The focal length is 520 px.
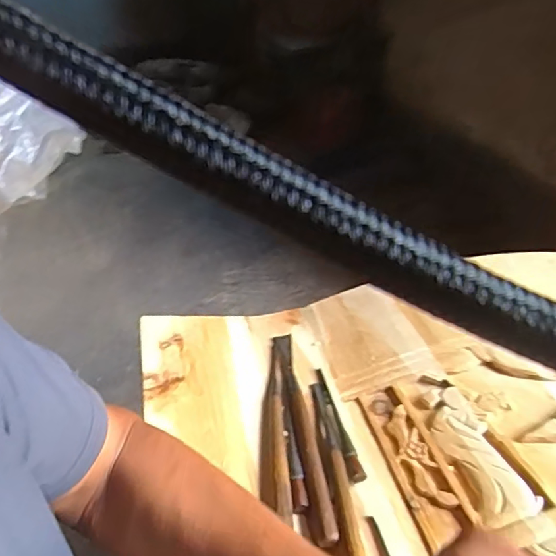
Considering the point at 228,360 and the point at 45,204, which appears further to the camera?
the point at 45,204

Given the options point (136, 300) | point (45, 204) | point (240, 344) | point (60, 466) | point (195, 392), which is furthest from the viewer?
point (45, 204)

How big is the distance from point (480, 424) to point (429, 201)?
1670mm

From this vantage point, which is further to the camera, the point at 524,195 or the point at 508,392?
the point at 524,195

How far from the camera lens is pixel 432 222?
2031 millimetres

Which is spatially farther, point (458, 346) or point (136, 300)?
point (136, 300)

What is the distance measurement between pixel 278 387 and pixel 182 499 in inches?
9.41

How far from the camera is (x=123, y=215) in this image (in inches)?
78.92

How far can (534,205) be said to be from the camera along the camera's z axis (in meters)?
1.648

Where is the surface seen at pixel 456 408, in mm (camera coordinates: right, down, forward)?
(170, 124, 493)

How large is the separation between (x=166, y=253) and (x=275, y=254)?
1.300 feet

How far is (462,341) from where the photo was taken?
0.554 metres

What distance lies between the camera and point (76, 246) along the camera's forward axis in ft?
6.011

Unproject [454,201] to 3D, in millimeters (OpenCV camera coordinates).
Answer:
(666, -289, 1952)

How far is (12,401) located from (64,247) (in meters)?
1.659

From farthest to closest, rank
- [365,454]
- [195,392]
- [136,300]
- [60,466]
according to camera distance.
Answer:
[136,300] > [195,392] > [365,454] > [60,466]

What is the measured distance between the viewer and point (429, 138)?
211.1 centimetres

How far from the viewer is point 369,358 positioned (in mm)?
570

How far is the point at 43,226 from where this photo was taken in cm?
190.2

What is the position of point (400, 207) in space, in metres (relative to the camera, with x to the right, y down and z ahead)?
(0.502, -0.289, 2.121)

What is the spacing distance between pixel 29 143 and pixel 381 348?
1.041 metres

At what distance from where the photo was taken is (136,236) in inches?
74.93

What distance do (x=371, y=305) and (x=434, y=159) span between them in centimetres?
161.3
